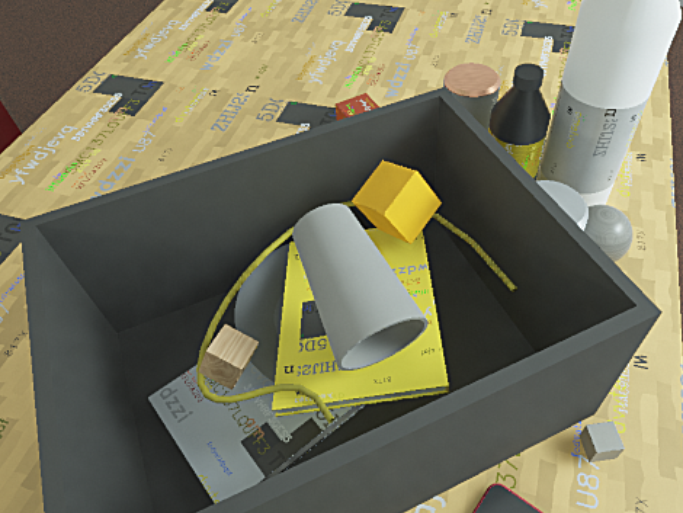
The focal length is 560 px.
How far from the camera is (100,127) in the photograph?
0.836 meters

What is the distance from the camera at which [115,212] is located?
1.611 ft

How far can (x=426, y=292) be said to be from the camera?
472 millimetres

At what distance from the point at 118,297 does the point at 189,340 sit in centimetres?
8.2

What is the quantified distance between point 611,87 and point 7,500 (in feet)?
2.169

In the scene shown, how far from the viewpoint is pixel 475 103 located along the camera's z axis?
629 mm

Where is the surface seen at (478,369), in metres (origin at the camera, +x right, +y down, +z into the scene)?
(0.134, 0.111, 0.533)

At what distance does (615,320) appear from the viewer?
366 millimetres

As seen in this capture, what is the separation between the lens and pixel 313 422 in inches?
19.59

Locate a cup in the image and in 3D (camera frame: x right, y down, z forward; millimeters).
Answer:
(355,289), at (10, 23, 384)

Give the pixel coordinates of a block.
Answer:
(397, 201)

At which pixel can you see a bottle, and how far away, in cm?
(613,63), 49.7 cm

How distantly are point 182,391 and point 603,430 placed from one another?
1.248ft

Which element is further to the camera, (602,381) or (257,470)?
(257,470)

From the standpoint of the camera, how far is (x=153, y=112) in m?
0.850

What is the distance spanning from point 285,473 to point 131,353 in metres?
0.317

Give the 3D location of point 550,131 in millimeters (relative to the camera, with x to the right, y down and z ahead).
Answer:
(234, -140, 611)

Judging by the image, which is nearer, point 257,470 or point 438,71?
point 257,470

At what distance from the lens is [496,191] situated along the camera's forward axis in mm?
501
